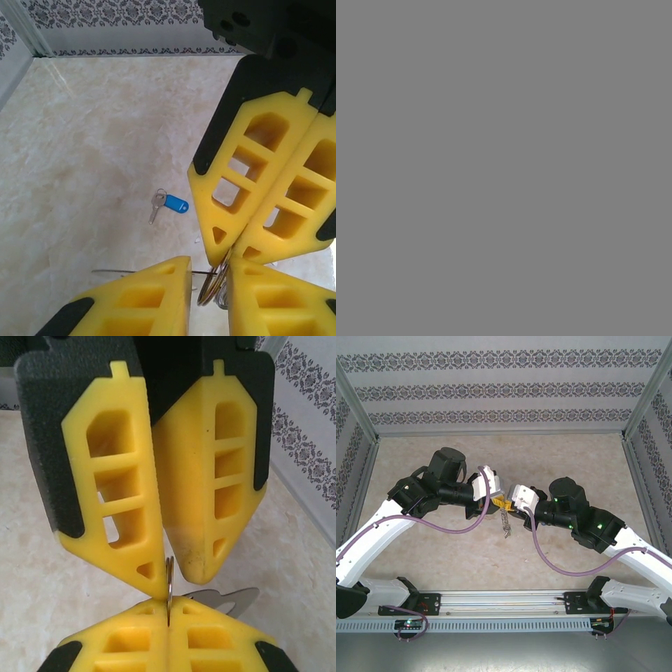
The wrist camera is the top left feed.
### to reach the blue key at pixel (171, 204) do the jaws go right?
nope

### if the hand moves 0.2 m straight ahead, does it still fall short of the blue key at pixel (171, 204)
yep

